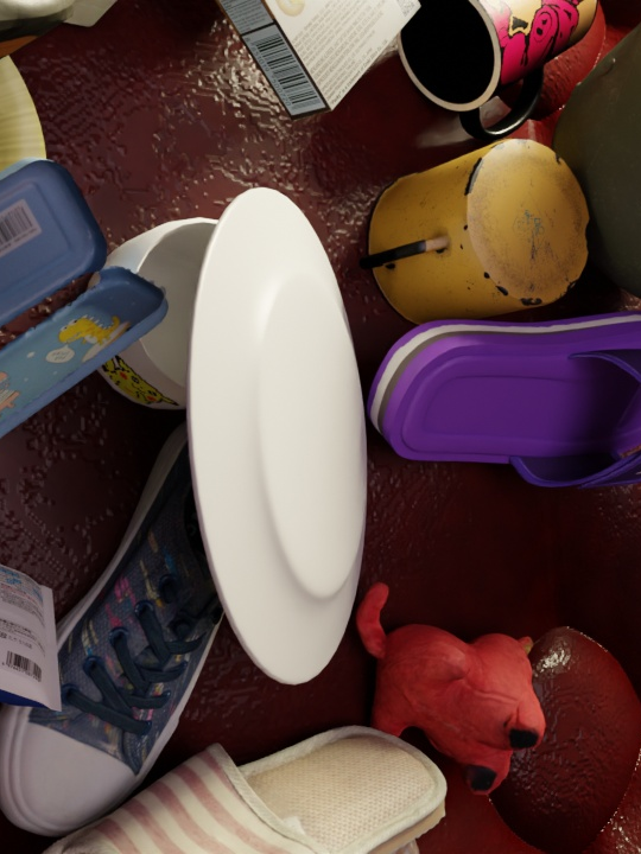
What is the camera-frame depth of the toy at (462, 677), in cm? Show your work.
Opposite edges: (361, 641), (543, 709)
Actual size parallel to the image plane ~ 11.6 cm
Size in pixels = sqrt((543 - 361)**2 + (709 - 641)**2) = 194 px
Focal length ~ 1090 px
Depth = focal length * actual size / size in pixels = 1090 * 11.6 / 194 = 65.2 cm
